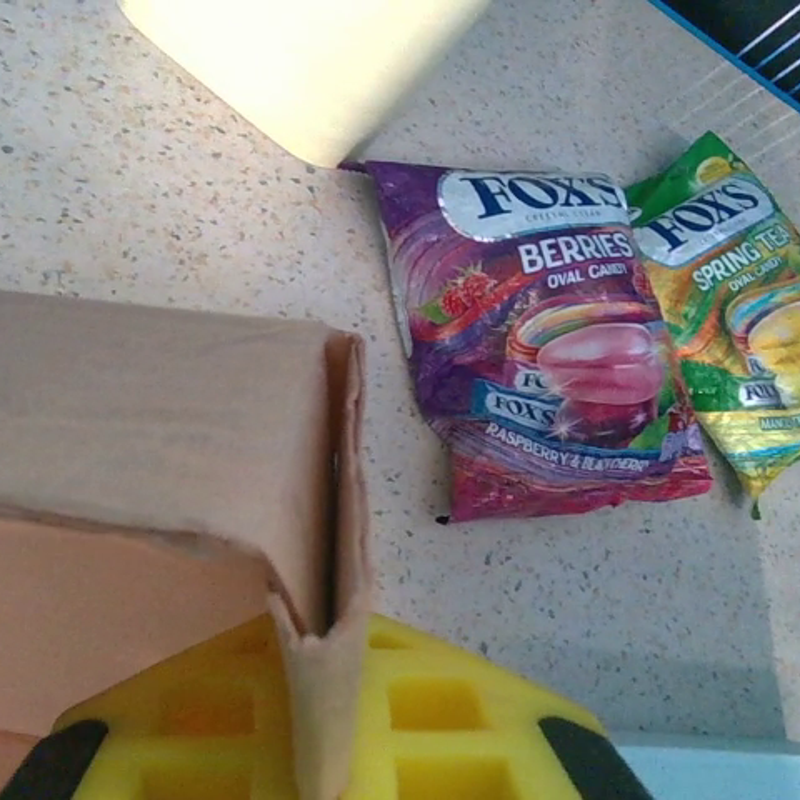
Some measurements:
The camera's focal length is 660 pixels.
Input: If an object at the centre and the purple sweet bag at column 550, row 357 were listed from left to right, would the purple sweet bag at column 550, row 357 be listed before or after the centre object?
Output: after
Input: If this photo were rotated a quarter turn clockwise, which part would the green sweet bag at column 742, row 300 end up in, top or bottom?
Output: bottom
